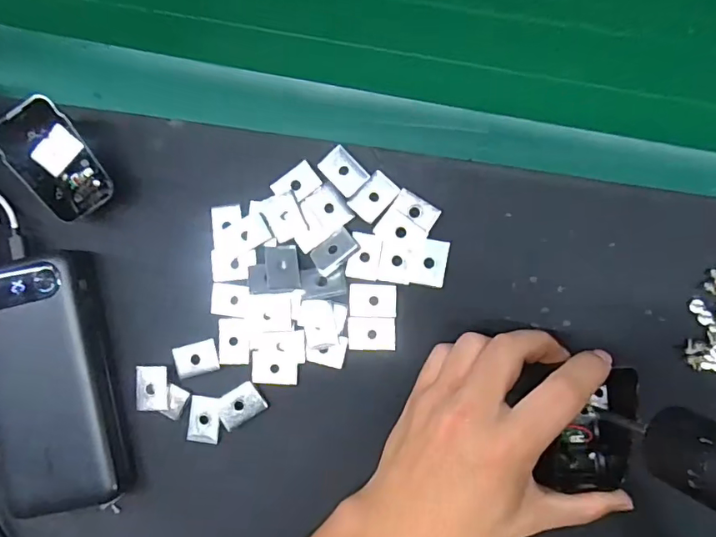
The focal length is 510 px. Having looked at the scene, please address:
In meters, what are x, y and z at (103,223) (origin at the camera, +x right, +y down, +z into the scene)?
(-0.167, -0.029, 0.333)

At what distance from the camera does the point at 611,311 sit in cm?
29.6

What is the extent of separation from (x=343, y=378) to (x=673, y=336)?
0.193 metres

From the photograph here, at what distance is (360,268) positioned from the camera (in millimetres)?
307

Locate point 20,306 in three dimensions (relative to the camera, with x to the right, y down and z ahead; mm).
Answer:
(-207, 23, 310)

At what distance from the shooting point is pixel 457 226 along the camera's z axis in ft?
0.994

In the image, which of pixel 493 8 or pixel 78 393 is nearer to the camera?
pixel 78 393

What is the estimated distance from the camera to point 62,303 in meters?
0.307

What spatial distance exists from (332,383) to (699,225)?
23.3 centimetres

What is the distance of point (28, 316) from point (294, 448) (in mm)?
182

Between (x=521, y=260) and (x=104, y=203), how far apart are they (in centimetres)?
26.4

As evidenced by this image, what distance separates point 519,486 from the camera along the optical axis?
24.2 centimetres

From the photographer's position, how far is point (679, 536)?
27.1cm

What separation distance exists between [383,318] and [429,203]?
0.075 meters

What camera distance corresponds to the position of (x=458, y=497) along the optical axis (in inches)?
9.62

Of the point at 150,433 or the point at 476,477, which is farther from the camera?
the point at 150,433

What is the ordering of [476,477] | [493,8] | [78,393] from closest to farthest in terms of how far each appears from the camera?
1. [476,477]
2. [78,393]
3. [493,8]

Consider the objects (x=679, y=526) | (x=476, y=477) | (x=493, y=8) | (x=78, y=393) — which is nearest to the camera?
(x=476, y=477)

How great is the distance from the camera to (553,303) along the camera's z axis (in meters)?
0.300

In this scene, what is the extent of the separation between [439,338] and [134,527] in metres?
0.233

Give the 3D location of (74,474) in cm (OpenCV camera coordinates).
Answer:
(-17.1, 12.4, 30.5)

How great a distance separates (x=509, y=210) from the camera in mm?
303
